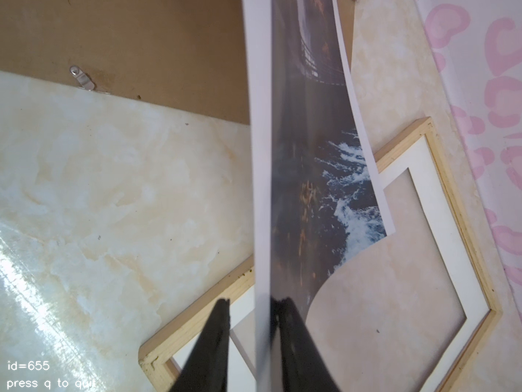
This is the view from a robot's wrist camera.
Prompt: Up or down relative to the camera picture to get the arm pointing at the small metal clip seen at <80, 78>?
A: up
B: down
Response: A

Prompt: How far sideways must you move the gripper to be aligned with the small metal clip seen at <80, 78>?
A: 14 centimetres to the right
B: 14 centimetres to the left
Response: B

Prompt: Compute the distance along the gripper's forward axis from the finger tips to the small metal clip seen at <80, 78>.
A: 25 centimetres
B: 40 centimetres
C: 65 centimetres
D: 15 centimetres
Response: D

